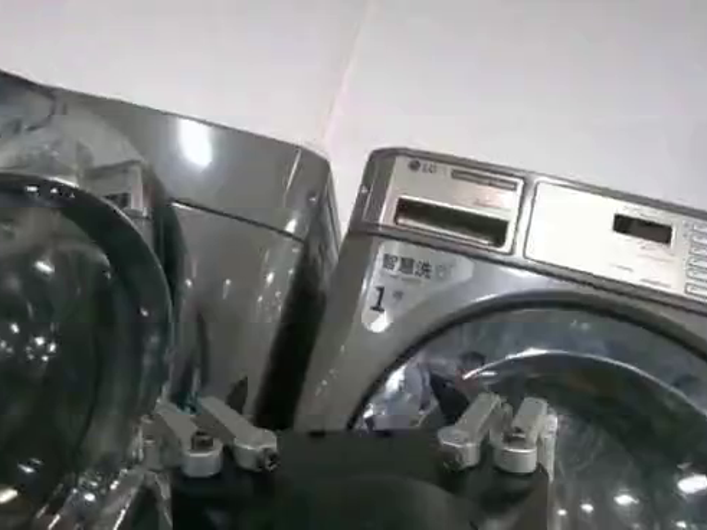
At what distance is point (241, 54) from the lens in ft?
5.522

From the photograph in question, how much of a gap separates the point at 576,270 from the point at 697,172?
1.342 metres

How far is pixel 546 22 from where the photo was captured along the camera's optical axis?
5.760 feet

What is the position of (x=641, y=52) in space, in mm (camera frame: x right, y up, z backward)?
(1015, 751, -1732)

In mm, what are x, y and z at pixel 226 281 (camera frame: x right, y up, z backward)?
(-179, -23, -649)

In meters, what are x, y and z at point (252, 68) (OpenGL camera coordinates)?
(-0.365, 0.705, -1.669)

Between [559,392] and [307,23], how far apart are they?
159.1cm

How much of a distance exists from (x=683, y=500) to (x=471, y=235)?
16.09 inches

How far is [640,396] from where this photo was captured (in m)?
0.589

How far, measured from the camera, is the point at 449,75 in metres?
1.682

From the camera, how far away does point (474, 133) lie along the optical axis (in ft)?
5.337

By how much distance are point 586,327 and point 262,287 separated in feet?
1.384

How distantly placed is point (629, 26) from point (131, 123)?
1812 mm

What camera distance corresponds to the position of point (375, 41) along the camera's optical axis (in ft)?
5.615

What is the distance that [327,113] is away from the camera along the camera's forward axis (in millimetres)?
1630

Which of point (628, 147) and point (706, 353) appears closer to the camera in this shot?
point (706, 353)

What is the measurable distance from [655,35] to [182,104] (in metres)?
1.707

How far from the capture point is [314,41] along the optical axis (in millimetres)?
1705

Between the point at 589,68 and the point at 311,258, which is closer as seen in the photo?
the point at 311,258

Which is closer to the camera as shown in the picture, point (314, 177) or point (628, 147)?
point (314, 177)

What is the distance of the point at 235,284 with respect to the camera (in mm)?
649
